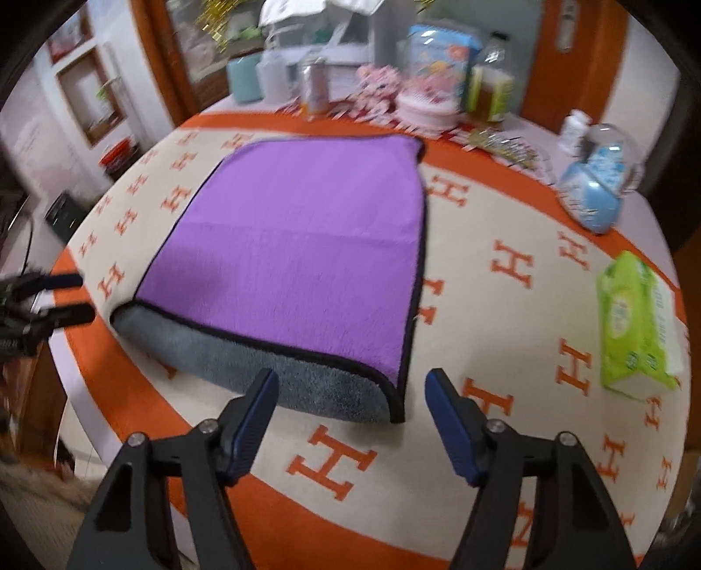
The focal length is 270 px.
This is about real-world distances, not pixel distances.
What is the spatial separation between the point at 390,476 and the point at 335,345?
0.10 metres

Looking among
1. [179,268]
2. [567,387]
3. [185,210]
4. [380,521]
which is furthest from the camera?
[185,210]

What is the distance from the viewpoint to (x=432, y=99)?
0.32 metres

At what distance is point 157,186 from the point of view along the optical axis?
33.0cm

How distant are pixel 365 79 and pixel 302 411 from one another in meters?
0.50

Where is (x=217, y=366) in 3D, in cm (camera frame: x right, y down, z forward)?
(-9.9, 4.8, 17.6)

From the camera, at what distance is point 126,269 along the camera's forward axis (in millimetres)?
252

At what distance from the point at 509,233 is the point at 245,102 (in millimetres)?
605

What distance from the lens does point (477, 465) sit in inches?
2.42

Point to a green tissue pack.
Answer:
(635,325)

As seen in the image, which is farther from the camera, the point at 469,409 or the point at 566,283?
the point at 566,283

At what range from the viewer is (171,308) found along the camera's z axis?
0.713 ft

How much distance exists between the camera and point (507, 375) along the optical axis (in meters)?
0.18

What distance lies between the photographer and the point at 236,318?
0.689 feet

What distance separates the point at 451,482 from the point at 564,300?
20.2cm

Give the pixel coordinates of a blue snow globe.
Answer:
(596,193)

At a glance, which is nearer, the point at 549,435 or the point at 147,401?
the point at 549,435

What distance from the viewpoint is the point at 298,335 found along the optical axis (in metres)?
0.20

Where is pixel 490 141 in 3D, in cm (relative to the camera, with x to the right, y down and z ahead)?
(22.4, -26.0, 33.6)
